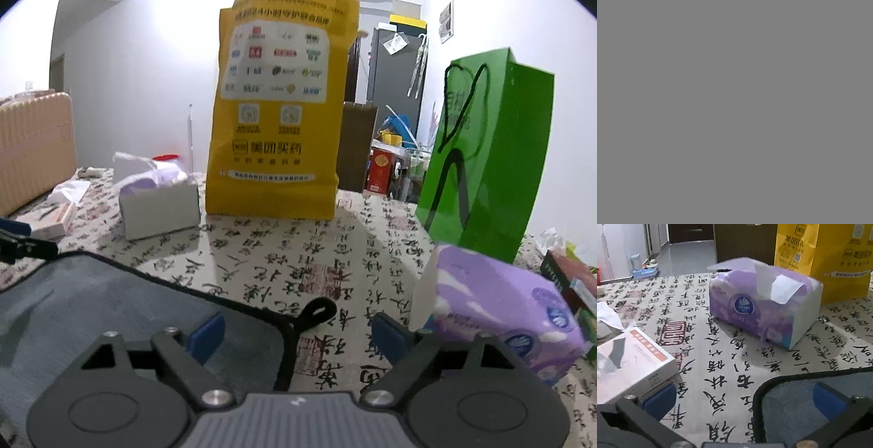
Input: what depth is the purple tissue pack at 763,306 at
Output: 23.8cm.
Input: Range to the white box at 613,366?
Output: 20.1cm.
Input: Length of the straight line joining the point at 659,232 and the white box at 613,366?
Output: 403.2cm.
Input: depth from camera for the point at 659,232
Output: 349.4cm.
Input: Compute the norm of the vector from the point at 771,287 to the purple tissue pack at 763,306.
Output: 2.3cm.
